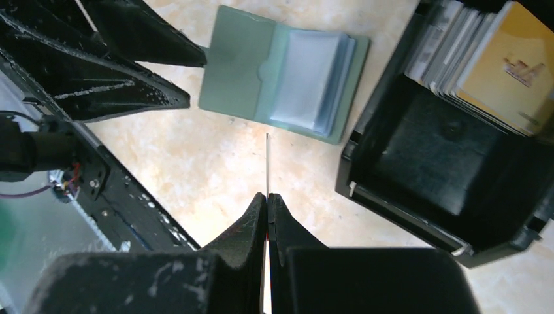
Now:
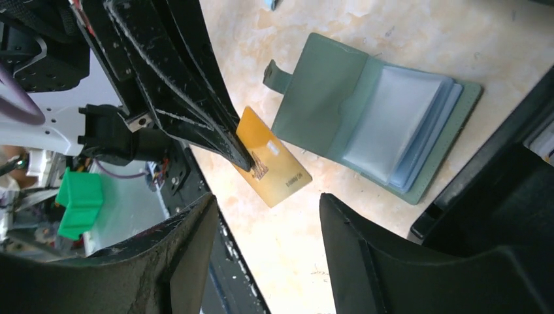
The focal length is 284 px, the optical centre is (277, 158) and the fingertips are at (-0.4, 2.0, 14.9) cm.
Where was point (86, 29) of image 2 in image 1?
out of view
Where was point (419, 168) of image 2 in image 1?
[335, 113]
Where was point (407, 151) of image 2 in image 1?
[323, 100]
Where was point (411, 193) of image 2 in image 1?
[332, 136]
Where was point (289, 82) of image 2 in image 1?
[206, 55]
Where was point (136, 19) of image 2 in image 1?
out of view
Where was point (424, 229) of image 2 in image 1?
[351, 153]
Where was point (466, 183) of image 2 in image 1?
[374, 109]
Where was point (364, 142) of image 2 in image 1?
[286, 100]
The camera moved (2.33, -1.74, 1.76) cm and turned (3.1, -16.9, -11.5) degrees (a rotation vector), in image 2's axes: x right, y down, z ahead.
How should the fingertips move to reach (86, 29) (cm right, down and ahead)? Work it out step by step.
Same point in image 1: out of view, so can't triangulate
Estimated depth ≈ 15.7 cm
Right of the camera ≈ -10.7 cm
Down from the camera ≈ -7.3 cm
Offset = (right, down, depth) − fingertips = (-10.7, -7.3, 15.7) − (-0.4, 2.0, 14.9) = (-10.3, -9.3, 0.8) cm
Is that point where the fingertips would close? no
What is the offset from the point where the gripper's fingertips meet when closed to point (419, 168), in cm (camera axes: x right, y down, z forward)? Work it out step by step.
Same point in image 1: (335, 113)
Lens distortion: small
With the camera's turn undone = (335, 113) rotated by (-3.1, 16.9, 11.5) degrees = (437, 147)
Shift in y = 147 − 168 = -21 px
Pixels from centre = 147 − 158 = -11 px
Depth = (focal length × move down − pixels from centre × move ahead) ÷ shift = (284 × (-1.74) − (-11) × 1.76) ÷ (-21) = (-494.16 − (-19.36)) ÷ (-21) = -474.8 ÷ (-21) = 22.6 cm
Right of the camera ≈ 11.5 cm
Down from the camera ≈ 0.8 cm
Offset = (right, down, depth) − fingertips = (11.5, 0.8, 22.6) − (-0.4, 2.0, 14.9) = (11.9, -1.2, 7.7) cm
Is that point where the fingertips would close? no
